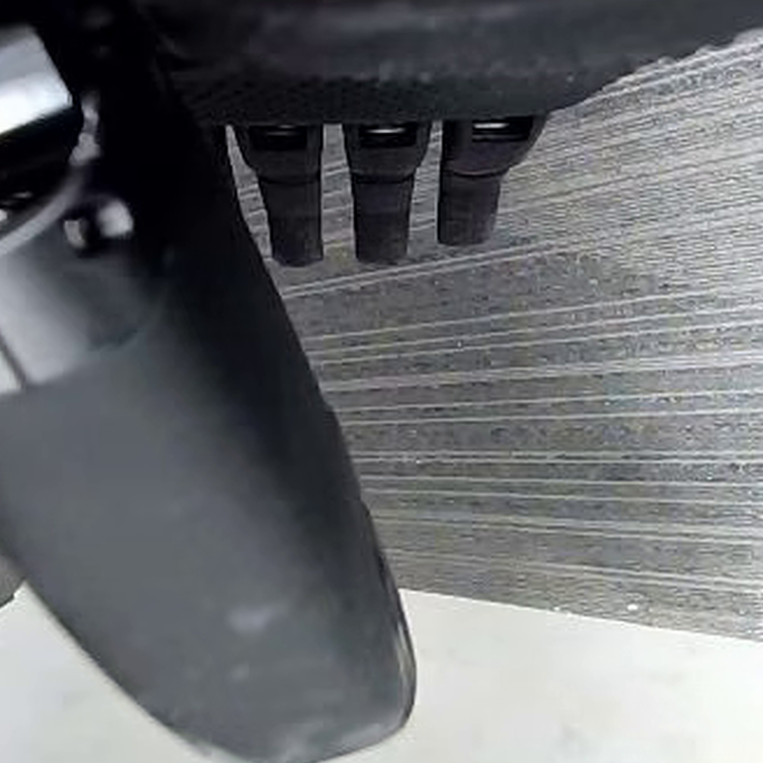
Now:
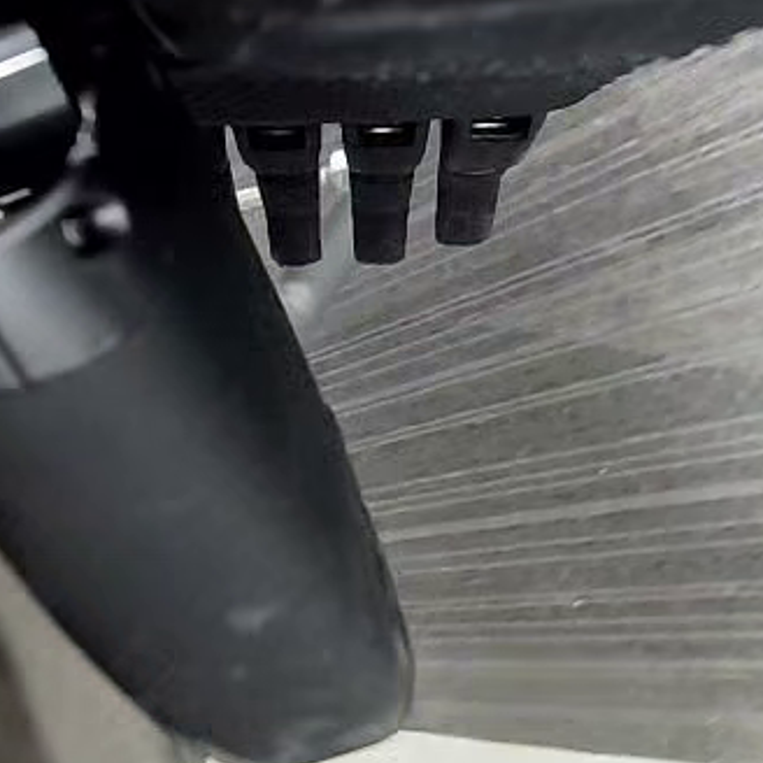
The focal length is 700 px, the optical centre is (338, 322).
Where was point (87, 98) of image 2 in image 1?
on the gripper
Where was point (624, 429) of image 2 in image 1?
[481, 304]
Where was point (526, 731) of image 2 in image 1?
hidden
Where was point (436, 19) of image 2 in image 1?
on the gripper
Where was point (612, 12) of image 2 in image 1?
on the gripper
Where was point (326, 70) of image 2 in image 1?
on the gripper
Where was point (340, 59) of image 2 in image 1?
on the gripper
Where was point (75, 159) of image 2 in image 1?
on the gripper
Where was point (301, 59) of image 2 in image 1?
on the gripper
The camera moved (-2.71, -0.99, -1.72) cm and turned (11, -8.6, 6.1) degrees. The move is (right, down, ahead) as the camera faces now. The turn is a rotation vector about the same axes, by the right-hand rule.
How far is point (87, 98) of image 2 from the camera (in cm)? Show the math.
Match in image 1: it moves with the camera, so can't triangulate
Depth by eye ≈ 5.4 cm
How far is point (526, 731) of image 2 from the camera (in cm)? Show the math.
Match in image 1: hidden, so can't triangulate
Depth by eye ≈ 77.7 cm
